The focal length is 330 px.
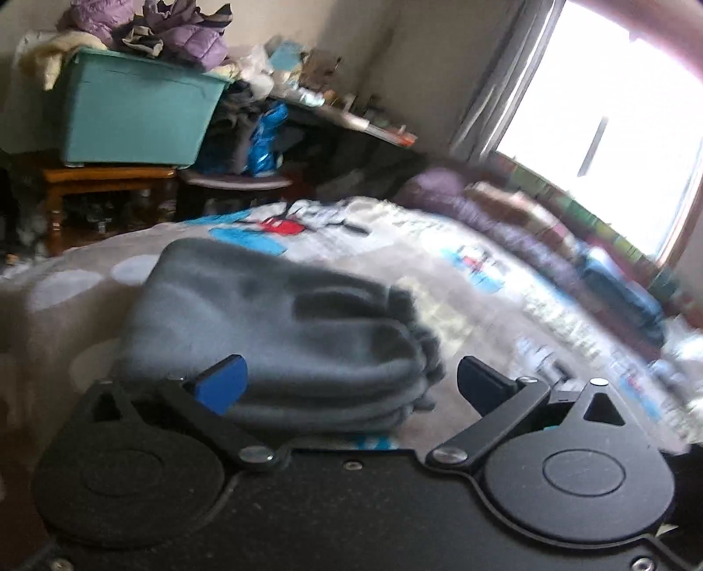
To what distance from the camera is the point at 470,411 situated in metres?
0.315

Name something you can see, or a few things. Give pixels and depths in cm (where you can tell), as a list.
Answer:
- wooden stool (105,185): 67.0 cm
- bright window (615,123)

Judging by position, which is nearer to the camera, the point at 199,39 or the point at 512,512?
the point at 512,512

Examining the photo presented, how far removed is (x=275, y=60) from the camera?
120.1 cm

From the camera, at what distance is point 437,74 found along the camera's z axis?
1.594 metres

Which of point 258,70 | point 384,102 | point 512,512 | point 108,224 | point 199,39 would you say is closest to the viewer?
point 512,512

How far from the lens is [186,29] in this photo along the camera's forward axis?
546 mm

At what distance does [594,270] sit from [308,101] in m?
1.328

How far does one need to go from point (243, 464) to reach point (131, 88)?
0.894 metres

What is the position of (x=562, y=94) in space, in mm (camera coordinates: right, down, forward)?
(1194, -1086, 1354)

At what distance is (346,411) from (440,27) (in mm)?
2155

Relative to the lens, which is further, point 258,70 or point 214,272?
point 258,70

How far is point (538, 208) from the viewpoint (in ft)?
4.406

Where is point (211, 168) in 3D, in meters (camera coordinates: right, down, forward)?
(-0.442, -0.364, 0.916)

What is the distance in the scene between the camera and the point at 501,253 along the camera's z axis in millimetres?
1182

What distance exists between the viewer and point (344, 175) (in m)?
1.683

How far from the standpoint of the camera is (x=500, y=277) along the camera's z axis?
34.04 inches

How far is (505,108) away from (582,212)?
2.234 feet
